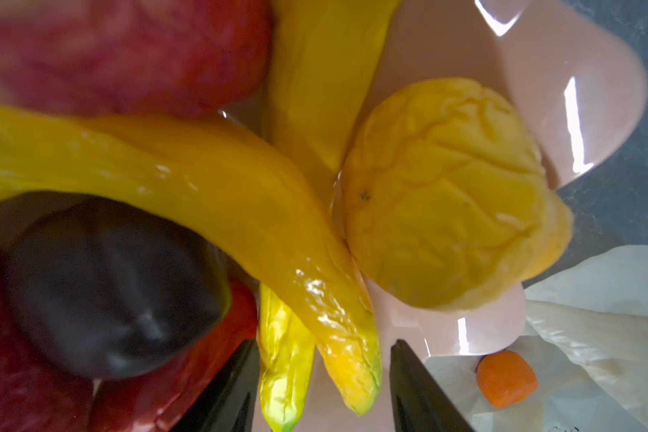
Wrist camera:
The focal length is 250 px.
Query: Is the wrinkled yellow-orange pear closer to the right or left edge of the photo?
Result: right
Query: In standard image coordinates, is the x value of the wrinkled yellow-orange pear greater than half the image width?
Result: yes
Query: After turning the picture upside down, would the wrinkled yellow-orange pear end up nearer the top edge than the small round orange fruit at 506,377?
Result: no
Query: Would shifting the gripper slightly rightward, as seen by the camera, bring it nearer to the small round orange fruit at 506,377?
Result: yes
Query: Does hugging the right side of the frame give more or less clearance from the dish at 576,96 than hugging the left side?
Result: less
